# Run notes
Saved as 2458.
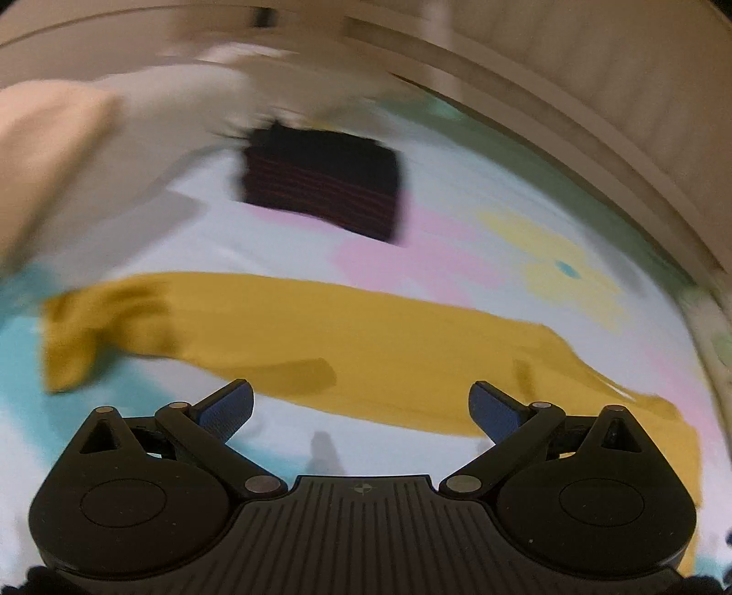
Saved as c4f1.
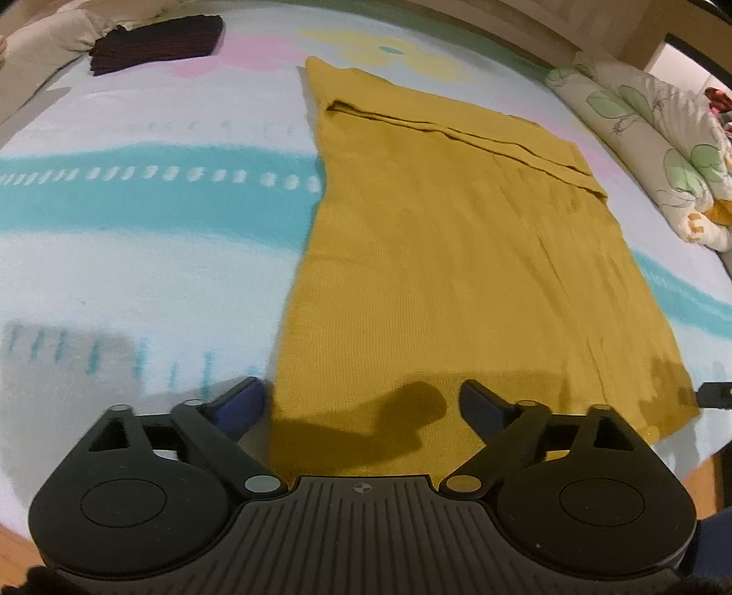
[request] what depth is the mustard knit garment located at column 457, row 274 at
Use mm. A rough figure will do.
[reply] 208
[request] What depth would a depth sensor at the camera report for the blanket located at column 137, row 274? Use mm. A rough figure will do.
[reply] 151
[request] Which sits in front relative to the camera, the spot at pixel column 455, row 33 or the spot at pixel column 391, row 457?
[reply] spot at pixel column 391, row 457
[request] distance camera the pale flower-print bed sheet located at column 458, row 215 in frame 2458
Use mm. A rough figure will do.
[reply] 459
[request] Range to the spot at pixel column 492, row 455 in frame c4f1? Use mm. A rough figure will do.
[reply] 71
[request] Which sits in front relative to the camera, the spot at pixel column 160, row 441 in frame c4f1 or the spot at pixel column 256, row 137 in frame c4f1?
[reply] spot at pixel column 160, row 441 in frame c4f1
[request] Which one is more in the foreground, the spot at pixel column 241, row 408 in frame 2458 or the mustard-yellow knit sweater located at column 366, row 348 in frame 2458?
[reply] spot at pixel column 241, row 408 in frame 2458
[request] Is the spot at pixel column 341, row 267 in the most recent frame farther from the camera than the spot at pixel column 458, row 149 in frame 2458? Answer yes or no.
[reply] No
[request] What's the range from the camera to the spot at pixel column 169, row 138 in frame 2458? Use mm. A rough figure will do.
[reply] 298
